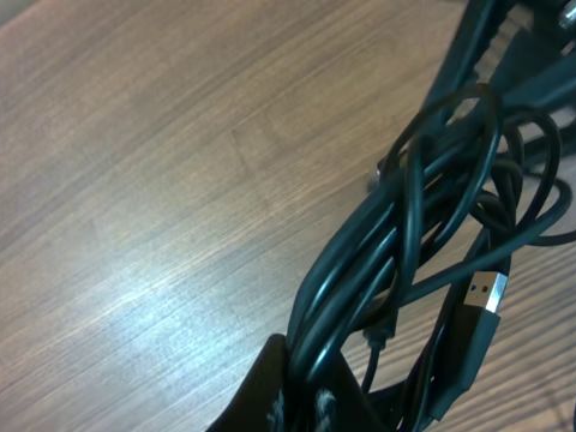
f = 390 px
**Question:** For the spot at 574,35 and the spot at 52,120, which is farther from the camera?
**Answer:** The spot at 52,120.

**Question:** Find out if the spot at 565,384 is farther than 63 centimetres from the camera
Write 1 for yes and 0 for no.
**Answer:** 0

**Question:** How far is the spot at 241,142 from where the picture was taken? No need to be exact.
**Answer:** 36 centimetres.

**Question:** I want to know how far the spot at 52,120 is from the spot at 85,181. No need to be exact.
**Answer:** 9 centimetres.

